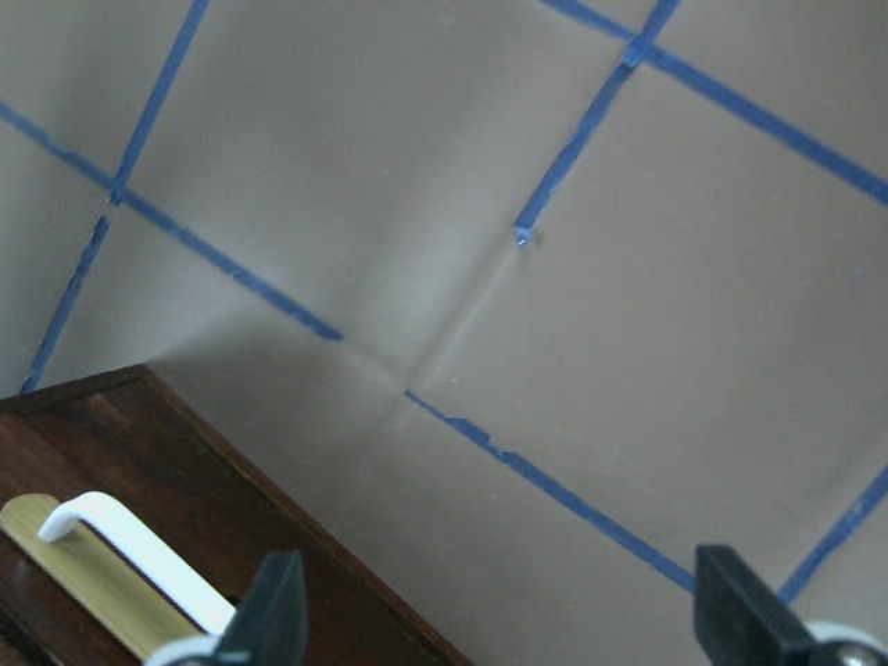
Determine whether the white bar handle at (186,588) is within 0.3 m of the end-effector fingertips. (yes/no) Yes
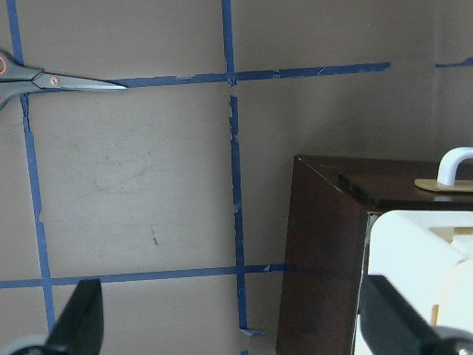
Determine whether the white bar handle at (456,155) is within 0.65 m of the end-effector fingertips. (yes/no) Yes
